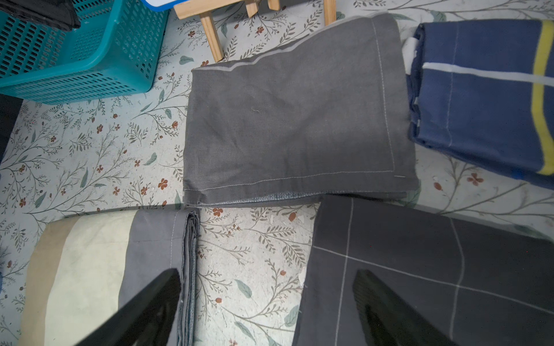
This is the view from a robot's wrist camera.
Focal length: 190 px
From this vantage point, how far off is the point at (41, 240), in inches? 12.4 inches, roughly.
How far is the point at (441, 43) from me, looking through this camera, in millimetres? The point at (441, 43) sits about 215 millimetres away.
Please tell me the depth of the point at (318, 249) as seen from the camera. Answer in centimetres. 19.7 centimetres.
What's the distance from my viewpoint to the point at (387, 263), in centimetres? It's roughly 18.3 centimetres from the lens.
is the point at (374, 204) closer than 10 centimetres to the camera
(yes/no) no
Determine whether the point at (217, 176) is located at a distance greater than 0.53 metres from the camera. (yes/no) no
